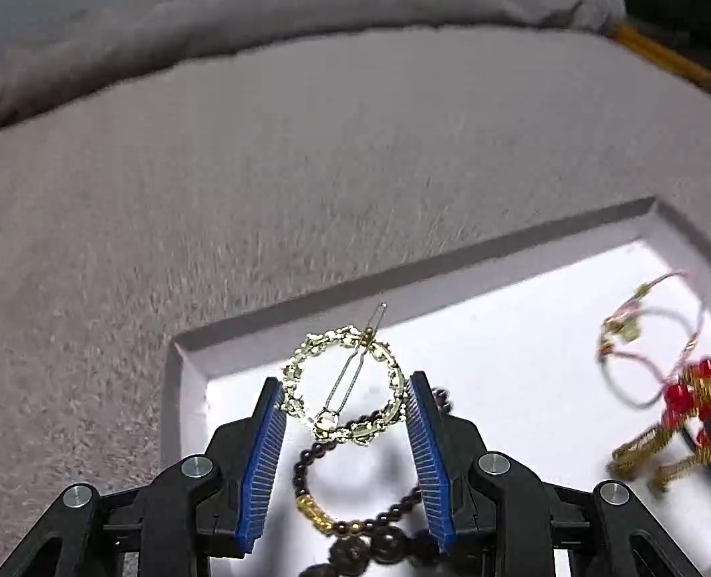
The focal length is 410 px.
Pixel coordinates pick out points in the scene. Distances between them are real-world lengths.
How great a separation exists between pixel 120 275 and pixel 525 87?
1.499 feet

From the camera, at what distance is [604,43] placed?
621mm

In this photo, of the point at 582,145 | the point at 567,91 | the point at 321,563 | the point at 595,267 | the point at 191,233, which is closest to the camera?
the point at 321,563

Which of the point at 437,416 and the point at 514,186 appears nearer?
the point at 437,416

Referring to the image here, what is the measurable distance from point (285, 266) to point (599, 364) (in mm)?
177

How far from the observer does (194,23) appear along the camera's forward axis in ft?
1.66

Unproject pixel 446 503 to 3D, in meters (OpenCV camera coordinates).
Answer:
(0.018, 0.042, 0.071)

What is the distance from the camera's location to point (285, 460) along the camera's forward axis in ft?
0.51

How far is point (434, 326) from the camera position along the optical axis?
197mm

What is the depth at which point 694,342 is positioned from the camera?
172 millimetres

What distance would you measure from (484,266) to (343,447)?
0.11 m

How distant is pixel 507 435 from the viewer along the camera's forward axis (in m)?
0.16

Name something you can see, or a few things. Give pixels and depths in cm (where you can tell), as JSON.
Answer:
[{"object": "pink cord bracelet", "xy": [647, 346]}, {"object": "thin dark bead bracelet", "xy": [367, 486]}, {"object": "shallow grey tray", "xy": [481, 254], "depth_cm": 19.0}, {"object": "round gold hair clip", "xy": [343, 397]}]

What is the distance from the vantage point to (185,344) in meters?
0.17

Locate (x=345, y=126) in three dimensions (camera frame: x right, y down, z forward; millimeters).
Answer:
(-8, -144, 348)

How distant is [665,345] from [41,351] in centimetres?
35.7

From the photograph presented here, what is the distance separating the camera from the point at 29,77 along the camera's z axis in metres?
0.45

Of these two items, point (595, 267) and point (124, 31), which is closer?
point (595, 267)
